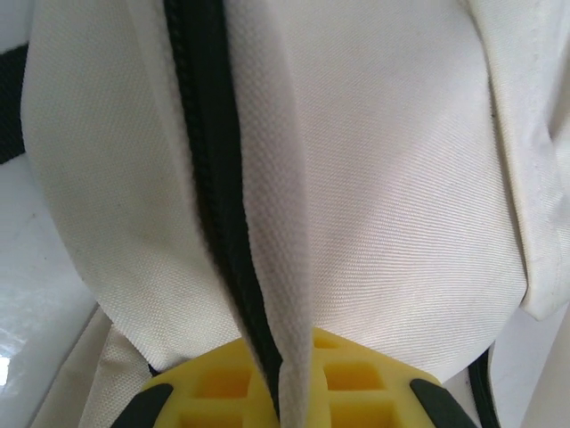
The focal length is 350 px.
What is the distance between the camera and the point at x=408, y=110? The camera is 0.137 m from the point at x=408, y=110.
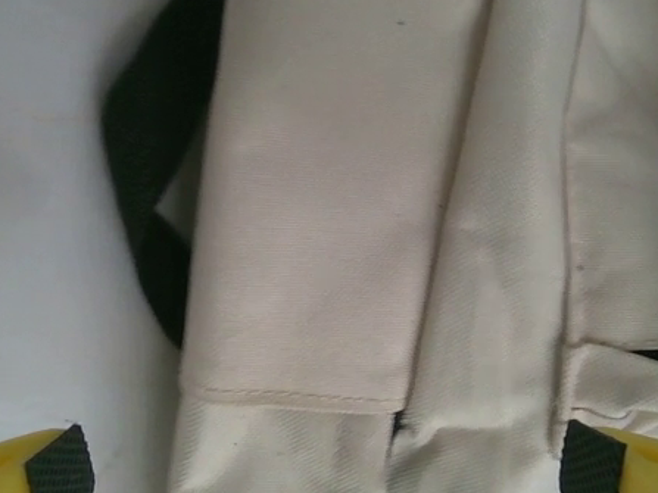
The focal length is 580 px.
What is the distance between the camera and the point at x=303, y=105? The camera is 0.140 m from the point at x=303, y=105.
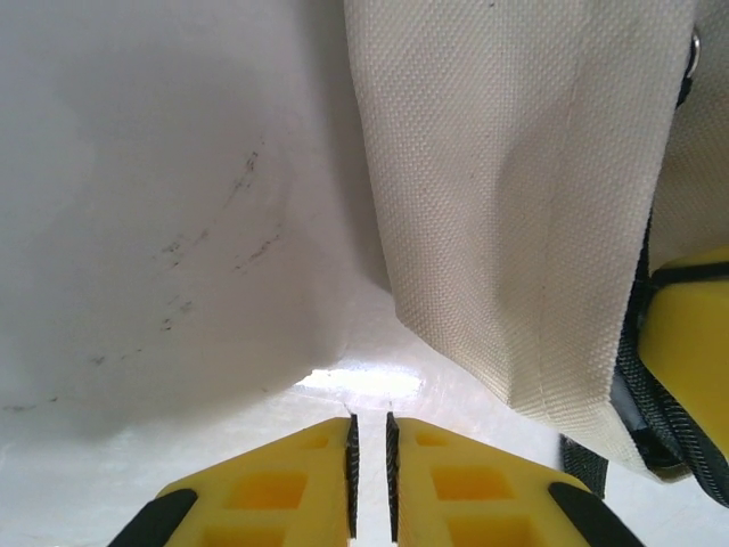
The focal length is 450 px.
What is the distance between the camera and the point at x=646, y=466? The camera is 0.096 m from the point at x=646, y=466.
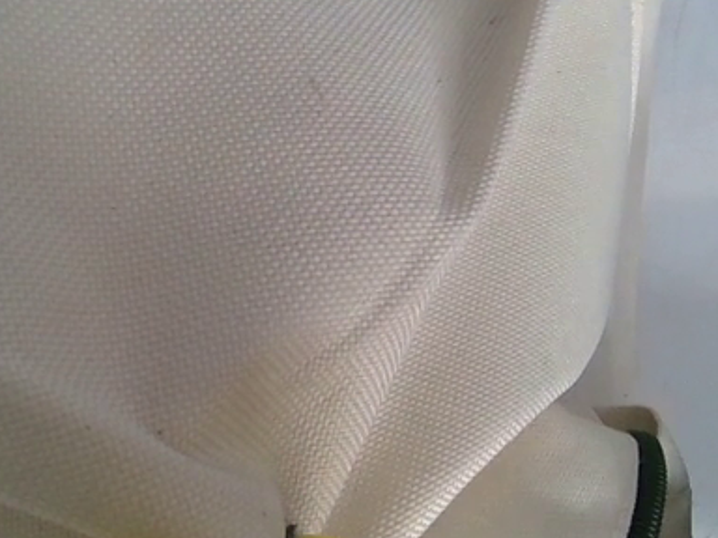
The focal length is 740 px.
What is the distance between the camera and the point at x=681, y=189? The camera is 0.374 m from the point at x=681, y=189.
